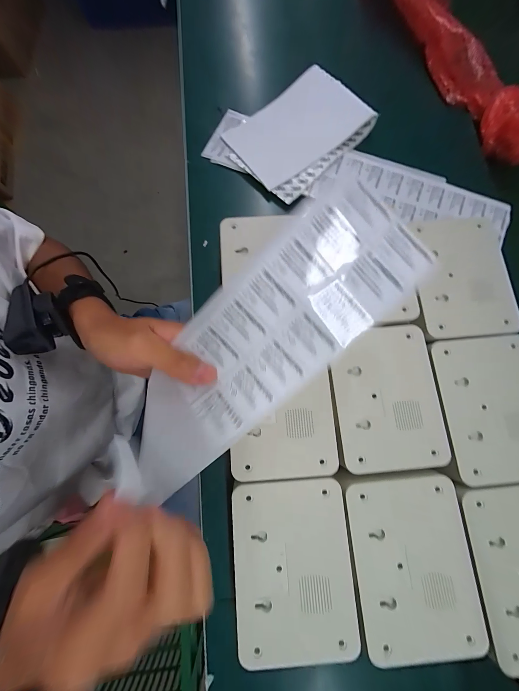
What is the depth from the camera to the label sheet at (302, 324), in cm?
19.2
